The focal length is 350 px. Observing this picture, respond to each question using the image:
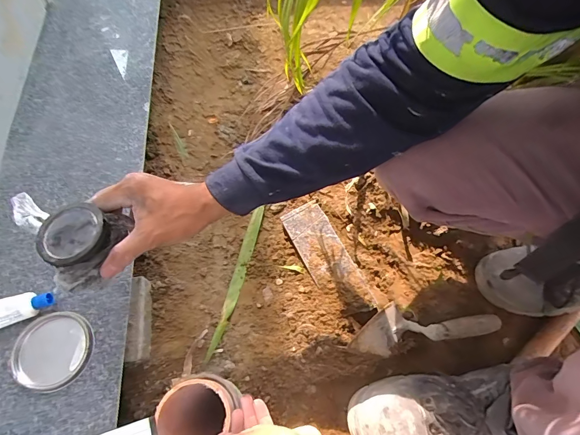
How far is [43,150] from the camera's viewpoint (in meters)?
0.554

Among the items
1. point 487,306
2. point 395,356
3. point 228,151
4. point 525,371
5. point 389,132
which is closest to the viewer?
point 389,132

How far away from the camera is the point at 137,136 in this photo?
574 millimetres

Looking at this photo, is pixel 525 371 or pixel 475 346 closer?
pixel 525 371

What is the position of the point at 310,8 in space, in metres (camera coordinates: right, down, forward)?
(0.019, -0.192, 0.319)

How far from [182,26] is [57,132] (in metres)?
0.461

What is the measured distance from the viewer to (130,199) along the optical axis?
352 mm

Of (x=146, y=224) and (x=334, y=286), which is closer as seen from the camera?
(x=146, y=224)

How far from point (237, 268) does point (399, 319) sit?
10.74 inches

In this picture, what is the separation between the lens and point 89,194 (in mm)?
525

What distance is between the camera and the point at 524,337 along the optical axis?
553mm

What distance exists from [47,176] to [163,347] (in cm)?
31.8

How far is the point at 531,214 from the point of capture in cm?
35.0

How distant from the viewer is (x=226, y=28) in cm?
86.3

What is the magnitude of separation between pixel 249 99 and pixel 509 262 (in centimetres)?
58.8

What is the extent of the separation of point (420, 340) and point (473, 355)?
88mm

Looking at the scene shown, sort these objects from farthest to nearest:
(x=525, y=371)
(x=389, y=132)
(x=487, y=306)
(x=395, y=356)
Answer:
1. (x=487, y=306)
2. (x=395, y=356)
3. (x=525, y=371)
4. (x=389, y=132)

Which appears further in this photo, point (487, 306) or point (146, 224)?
point (487, 306)

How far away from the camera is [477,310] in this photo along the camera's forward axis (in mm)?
570

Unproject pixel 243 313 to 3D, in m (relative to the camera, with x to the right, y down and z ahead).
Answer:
(-0.074, 0.152, 0.553)

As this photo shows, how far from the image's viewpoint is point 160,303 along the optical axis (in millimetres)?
541

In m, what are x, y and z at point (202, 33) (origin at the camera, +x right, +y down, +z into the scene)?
(-0.216, -0.450, 0.852)

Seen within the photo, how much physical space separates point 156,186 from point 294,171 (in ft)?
0.465
